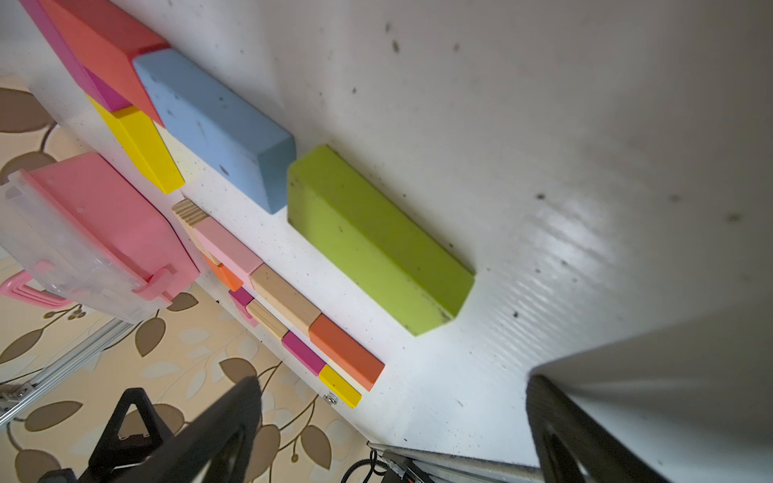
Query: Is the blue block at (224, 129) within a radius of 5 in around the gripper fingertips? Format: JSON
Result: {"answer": true}
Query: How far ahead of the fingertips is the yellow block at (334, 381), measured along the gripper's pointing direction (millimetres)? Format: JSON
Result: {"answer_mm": 151}
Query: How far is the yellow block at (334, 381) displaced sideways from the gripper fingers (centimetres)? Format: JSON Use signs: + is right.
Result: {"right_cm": -6.9}
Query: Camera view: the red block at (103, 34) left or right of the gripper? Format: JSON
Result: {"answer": "left"}
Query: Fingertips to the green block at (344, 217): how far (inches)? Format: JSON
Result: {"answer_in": 2.4}
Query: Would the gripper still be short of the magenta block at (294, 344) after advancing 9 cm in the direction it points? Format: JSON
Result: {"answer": true}
